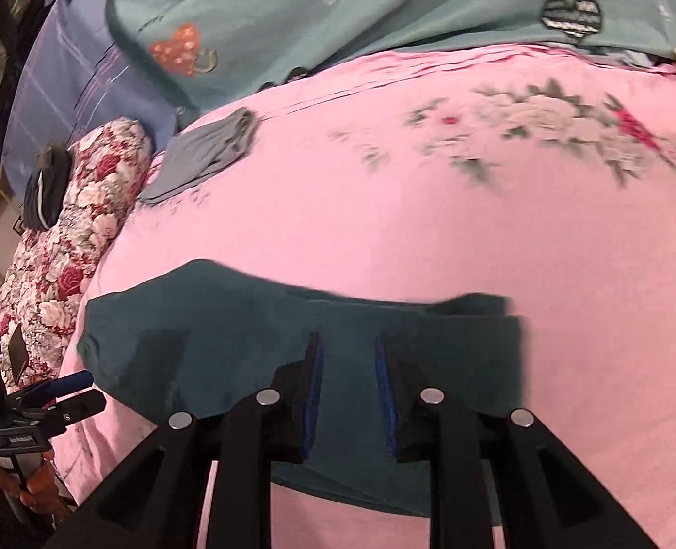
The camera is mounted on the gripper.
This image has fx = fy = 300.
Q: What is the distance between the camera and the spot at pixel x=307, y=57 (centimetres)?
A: 44.3
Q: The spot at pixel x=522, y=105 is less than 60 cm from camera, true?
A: yes
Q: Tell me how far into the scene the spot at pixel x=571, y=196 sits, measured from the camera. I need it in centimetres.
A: 19.9
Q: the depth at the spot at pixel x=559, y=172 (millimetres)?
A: 214
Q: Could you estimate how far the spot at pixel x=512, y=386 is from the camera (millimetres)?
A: 148
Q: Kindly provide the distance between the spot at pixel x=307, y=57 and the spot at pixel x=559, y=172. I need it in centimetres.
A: 46.8
